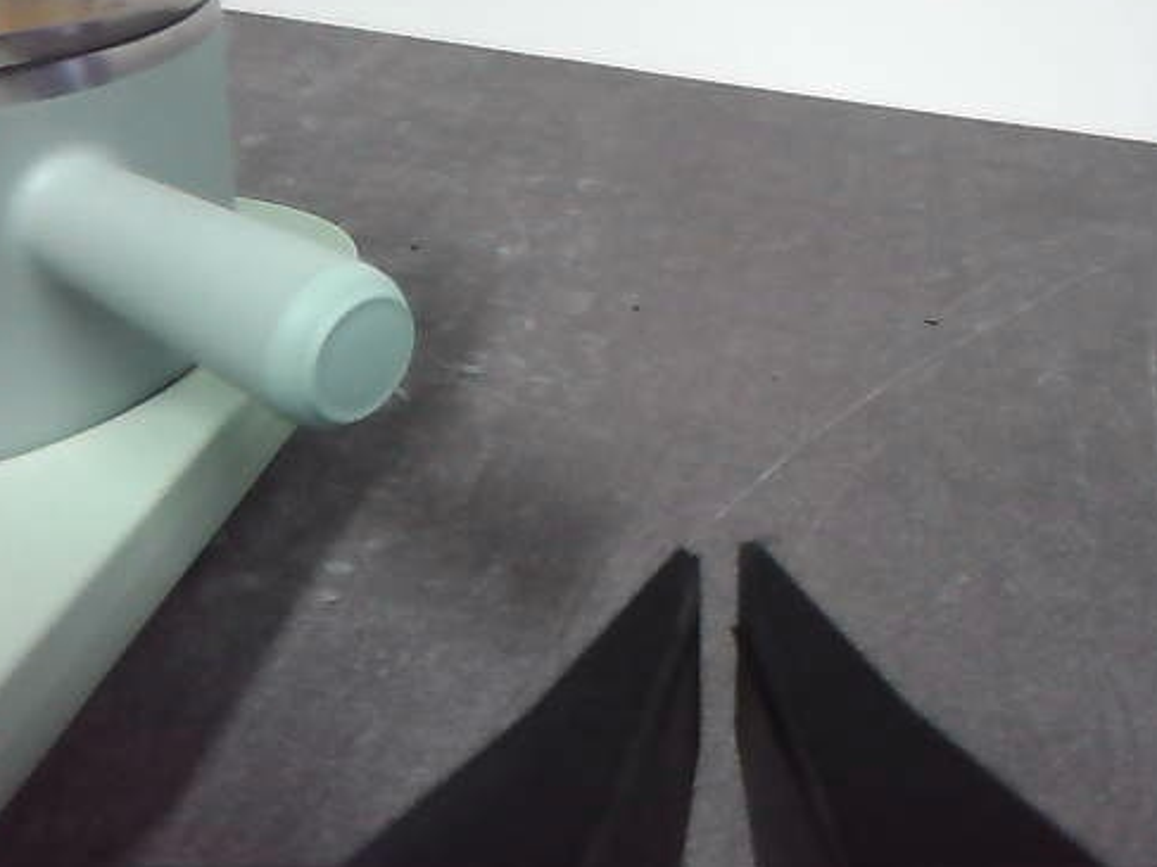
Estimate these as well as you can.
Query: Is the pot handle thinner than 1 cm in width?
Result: no
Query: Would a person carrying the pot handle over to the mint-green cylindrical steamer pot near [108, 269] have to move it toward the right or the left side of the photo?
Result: left
